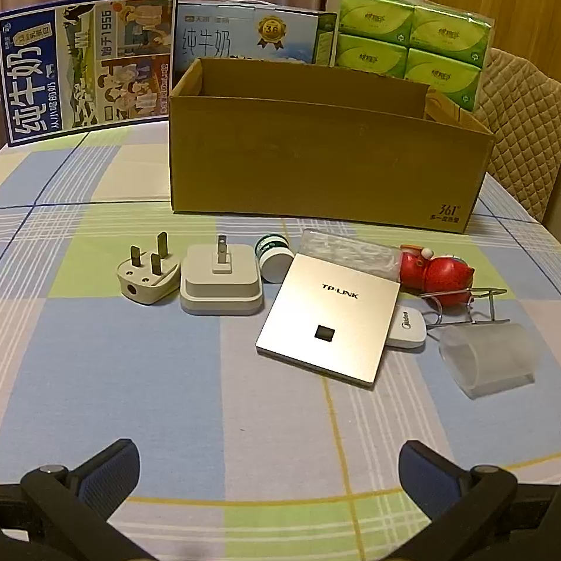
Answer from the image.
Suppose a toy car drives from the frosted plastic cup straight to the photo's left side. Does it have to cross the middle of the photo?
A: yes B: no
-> A
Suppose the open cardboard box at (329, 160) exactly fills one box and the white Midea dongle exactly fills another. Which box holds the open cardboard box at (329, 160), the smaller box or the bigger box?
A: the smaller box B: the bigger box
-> B
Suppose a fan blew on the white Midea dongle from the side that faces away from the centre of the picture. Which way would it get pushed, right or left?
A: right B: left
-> B
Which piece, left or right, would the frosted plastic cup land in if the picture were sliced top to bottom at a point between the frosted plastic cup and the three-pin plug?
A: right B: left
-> A
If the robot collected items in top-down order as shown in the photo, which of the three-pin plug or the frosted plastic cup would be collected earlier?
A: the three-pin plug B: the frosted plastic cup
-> A
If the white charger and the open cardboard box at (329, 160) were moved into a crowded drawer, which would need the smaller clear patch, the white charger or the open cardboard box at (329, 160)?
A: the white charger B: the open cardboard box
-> A
